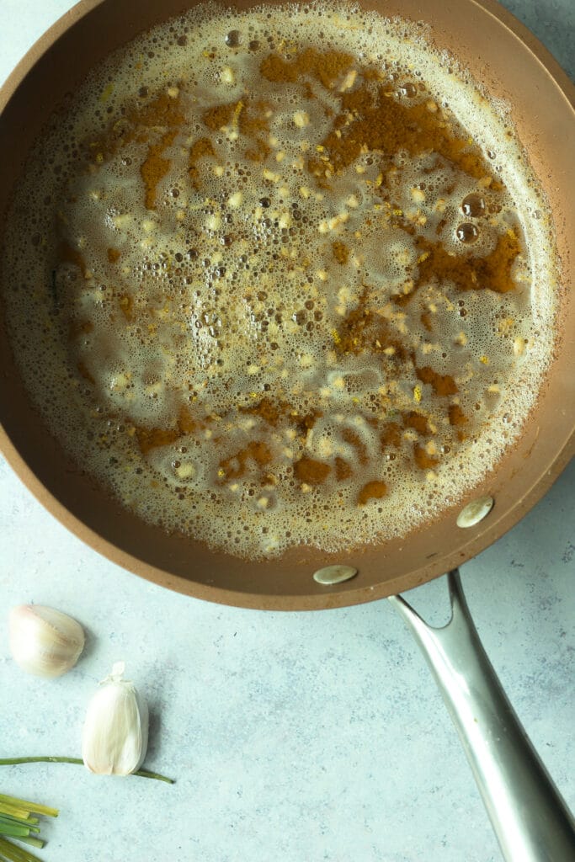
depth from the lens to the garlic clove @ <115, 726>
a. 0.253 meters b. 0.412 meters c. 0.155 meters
b.
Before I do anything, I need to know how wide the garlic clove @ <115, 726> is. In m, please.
0.021 meters
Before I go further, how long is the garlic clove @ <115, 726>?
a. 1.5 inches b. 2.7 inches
a.
